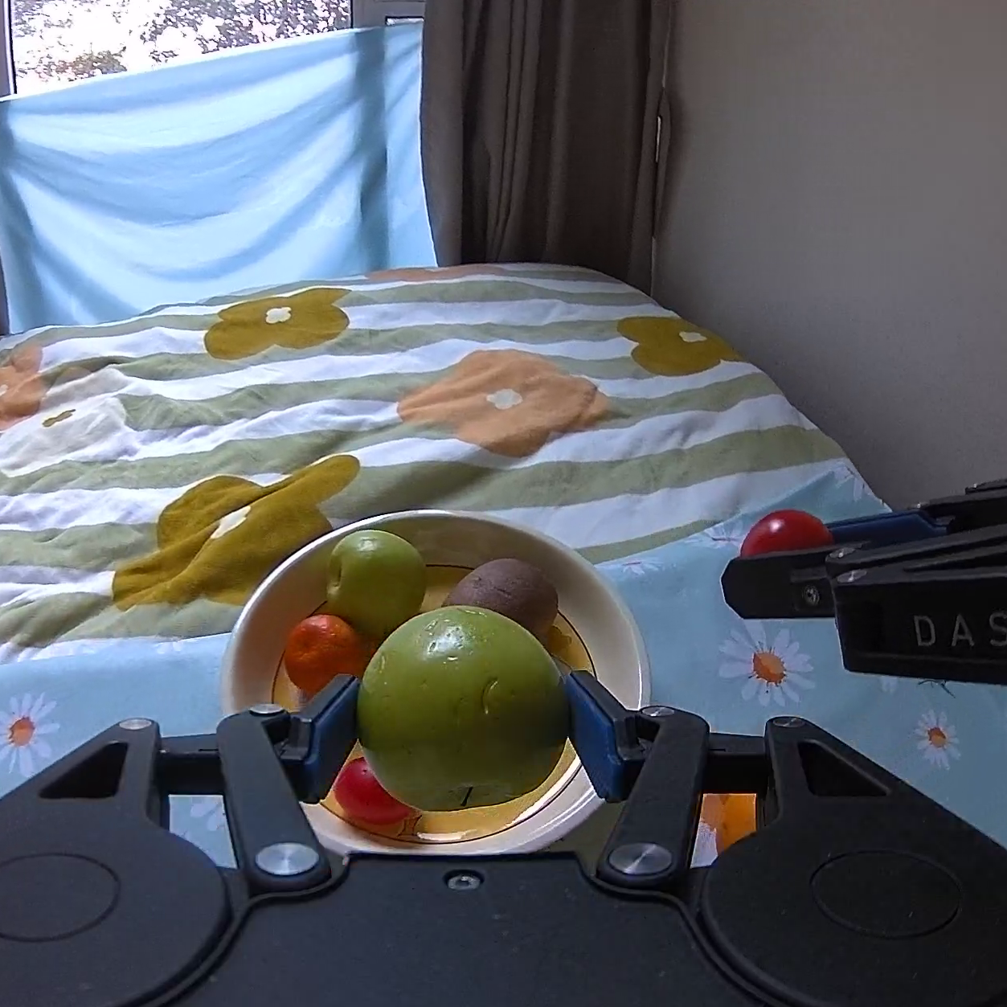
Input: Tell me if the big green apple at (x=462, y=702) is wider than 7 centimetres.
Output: Nope
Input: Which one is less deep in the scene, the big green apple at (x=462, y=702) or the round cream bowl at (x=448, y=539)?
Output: The closer one is the big green apple.
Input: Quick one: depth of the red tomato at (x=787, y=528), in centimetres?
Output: 15.7 centimetres or so.
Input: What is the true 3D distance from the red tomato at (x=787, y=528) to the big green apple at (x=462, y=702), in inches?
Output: Approximately 4.3 inches.
